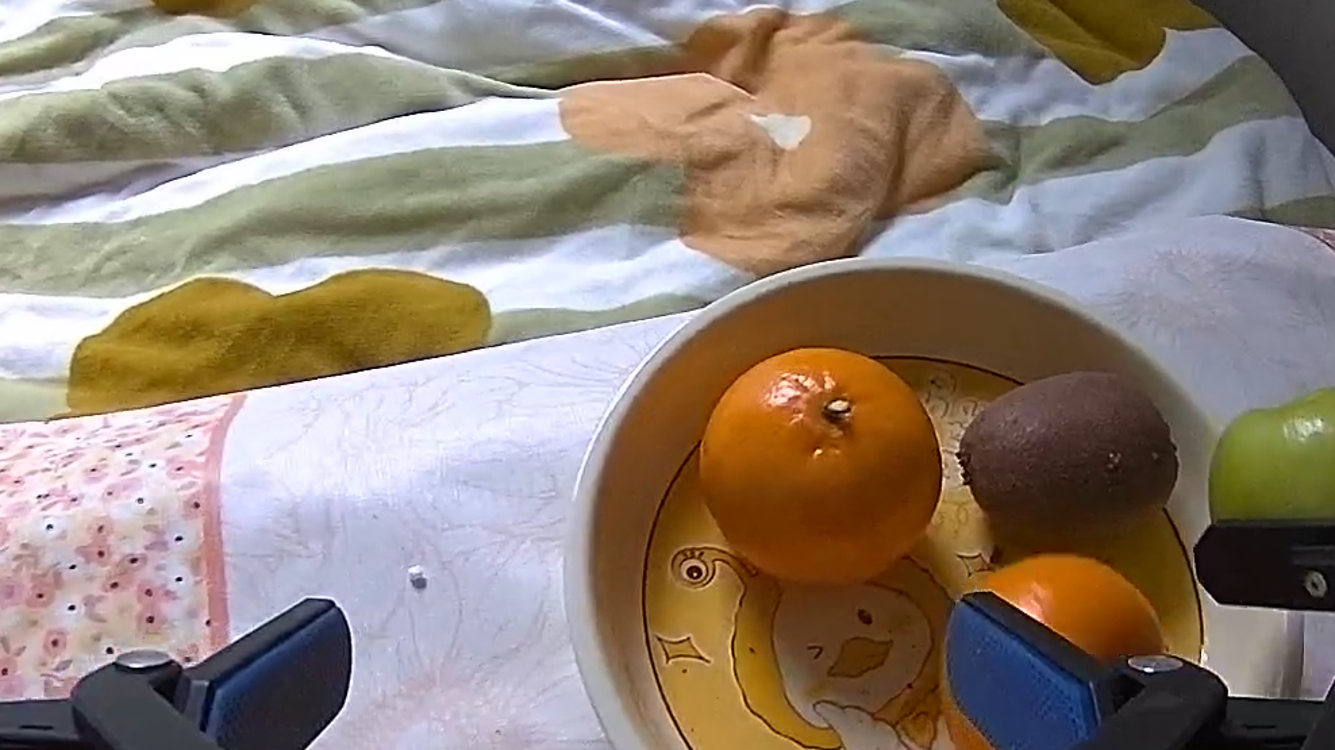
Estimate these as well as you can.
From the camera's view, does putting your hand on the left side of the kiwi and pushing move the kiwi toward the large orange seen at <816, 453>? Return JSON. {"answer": "no"}
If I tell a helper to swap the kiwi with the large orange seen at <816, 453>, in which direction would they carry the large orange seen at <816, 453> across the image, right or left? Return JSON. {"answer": "right"}
